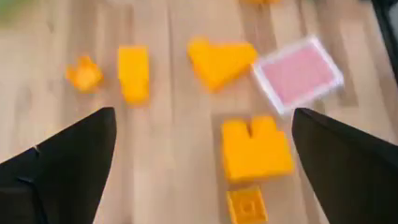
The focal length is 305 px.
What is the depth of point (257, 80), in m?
0.346
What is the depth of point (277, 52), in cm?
35.6
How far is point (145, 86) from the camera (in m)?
0.327
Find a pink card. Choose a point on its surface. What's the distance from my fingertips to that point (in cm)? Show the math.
Where the fingertips would meet: at (208, 123), depth ≈ 11.0 cm
Pink card: at (298, 74), depth ≈ 34.9 cm
Ahead = object depth − fingertip depth = 34.9 − 11.0 = 23.9 cm
Right of the fingertips ≈ 12.5 cm
Down from the fingertips ≈ -1.4 cm
Distance = √(ahead² + right² + down²) = √(23.9² + 12.5² + (-1.4)²) = 27.0 cm
